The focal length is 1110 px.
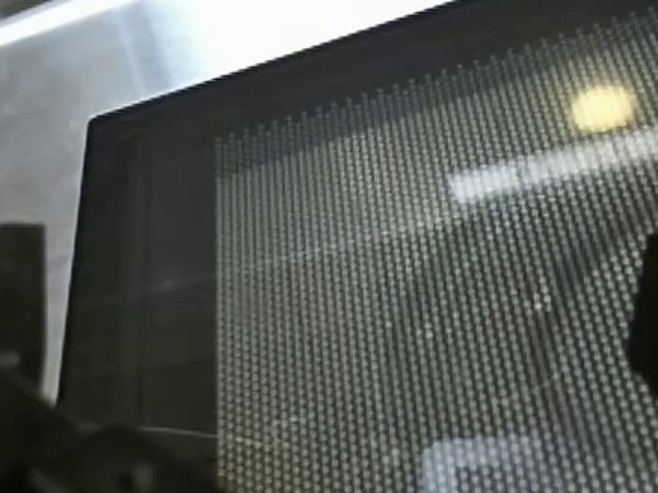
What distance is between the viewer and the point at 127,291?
0.229 meters

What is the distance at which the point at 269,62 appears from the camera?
0.249 m

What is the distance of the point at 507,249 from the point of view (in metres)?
0.205

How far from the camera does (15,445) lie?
9.8 centimetres

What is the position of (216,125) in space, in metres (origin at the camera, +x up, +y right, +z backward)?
(0.027, -0.025, -0.246)

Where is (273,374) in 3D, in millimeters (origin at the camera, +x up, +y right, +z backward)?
(-23, -11, -206)

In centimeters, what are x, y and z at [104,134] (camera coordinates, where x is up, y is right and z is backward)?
(2.6, -5.3, -25.6)

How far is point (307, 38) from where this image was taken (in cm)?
24.8

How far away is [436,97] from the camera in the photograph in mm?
229

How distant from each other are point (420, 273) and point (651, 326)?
0.161ft

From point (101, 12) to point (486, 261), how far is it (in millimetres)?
133

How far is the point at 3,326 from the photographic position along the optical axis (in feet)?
0.402

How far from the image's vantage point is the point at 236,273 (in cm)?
22.3

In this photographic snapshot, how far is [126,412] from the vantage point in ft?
0.689

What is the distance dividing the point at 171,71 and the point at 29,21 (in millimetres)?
61
